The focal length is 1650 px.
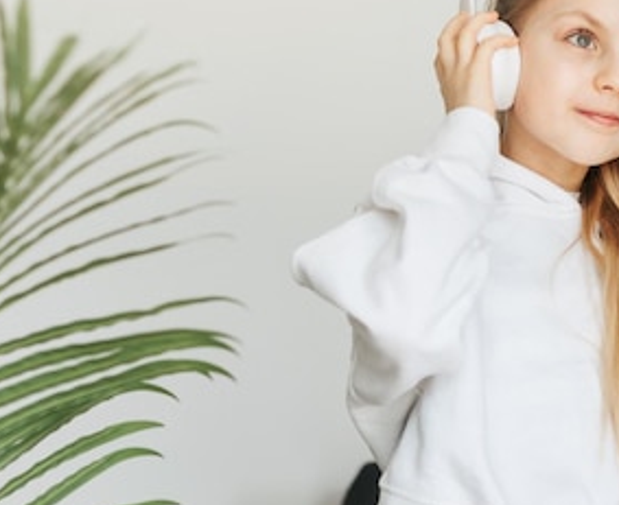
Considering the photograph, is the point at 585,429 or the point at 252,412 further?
the point at 252,412

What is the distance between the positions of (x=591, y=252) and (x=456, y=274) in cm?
20

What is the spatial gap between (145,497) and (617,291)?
923 millimetres

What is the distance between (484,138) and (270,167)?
2.74ft

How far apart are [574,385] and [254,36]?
0.89 meters

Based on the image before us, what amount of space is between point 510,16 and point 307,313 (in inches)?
30.7

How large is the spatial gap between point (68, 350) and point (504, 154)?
590 mm

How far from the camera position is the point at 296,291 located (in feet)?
6.97

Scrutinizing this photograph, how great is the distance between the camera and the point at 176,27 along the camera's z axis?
6.85ft

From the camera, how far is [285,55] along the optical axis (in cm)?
211

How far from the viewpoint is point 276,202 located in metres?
2.11

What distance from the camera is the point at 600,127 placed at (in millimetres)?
1365

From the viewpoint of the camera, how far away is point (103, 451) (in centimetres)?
214

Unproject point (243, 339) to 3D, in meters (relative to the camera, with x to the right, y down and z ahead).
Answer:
(-0.08, 0.11, 2.14)

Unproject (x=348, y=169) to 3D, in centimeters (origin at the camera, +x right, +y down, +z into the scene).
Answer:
(5, -11, 212)

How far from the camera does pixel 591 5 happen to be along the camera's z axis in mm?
1363

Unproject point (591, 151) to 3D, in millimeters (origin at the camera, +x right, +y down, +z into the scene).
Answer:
(236, -84, 1373)

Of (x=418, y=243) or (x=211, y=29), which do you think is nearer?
(x=418, y=243)

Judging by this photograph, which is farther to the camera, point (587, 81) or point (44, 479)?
point (44, 479)

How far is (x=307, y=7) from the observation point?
6.93 ft

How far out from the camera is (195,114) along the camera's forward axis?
6.90 feet
